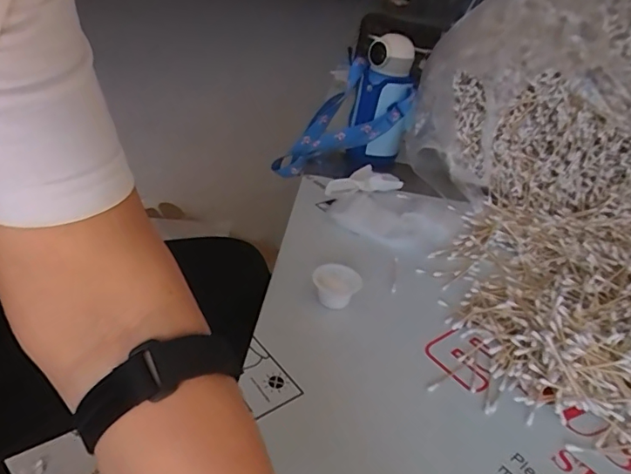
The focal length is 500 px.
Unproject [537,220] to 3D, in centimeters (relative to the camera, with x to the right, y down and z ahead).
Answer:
(32.4, -2.4, 72.6)

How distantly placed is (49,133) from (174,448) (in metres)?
0.150

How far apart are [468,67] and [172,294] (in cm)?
73.9

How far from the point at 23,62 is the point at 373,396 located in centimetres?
37.6

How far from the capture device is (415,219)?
70.8 cm

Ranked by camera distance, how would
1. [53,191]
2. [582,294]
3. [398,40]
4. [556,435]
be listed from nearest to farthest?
[53,191] → [556,435] → [582,294] → [398,40]

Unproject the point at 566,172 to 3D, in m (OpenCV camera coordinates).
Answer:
(0.384, -0.100, 0.762)

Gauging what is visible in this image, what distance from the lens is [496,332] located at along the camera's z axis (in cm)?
52.4

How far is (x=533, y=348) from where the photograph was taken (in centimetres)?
49.3

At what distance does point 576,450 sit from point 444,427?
0.115 m

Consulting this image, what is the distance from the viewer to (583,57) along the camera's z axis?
738mm

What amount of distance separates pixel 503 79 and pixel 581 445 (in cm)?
55.1

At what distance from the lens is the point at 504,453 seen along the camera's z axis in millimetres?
419

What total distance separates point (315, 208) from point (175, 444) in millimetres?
511

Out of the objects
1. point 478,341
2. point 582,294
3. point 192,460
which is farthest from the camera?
point 582,294

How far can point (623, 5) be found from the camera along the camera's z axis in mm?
784

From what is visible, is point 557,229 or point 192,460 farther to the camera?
point 557,229

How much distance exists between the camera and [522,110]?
772 mm

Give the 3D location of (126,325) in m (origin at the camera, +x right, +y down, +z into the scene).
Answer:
(-0.092, 0.043, 0.241)

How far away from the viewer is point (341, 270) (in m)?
0.557

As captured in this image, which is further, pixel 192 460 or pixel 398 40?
pixel 398 40

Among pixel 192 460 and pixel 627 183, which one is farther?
pixel 627 183

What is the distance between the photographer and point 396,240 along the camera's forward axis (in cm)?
66.0
